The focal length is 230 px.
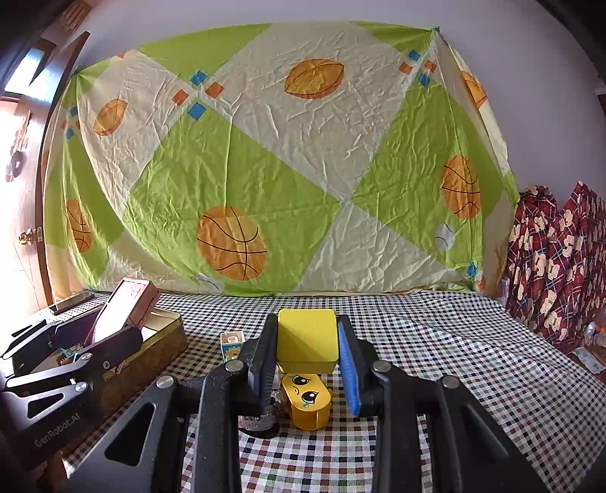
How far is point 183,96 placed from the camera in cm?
39.0

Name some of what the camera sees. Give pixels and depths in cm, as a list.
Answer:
- yellow block (307, 338): 10.8 cm

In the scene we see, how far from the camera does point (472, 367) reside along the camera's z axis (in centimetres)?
23.1

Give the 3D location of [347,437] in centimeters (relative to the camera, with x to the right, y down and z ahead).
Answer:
(3.7, 16.0, 16.5)

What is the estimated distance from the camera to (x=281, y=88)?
0.406 metres

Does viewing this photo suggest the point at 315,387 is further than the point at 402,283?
No

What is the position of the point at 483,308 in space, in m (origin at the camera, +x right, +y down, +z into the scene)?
(0.381, 0.100, 0.385)

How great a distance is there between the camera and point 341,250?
48.1 centimetres

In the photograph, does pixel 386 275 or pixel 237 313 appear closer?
pixel 237 313

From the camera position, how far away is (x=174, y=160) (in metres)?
0.421

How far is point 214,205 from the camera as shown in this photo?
0.449 meters

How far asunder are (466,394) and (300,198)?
0.441 meters

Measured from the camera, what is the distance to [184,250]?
46.8 centimetres

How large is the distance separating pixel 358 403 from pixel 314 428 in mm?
155

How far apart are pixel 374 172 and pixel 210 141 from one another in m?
0.356

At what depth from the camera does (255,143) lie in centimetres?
42.9

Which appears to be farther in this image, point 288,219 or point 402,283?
point 402,283

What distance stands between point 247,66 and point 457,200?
1.935 ft
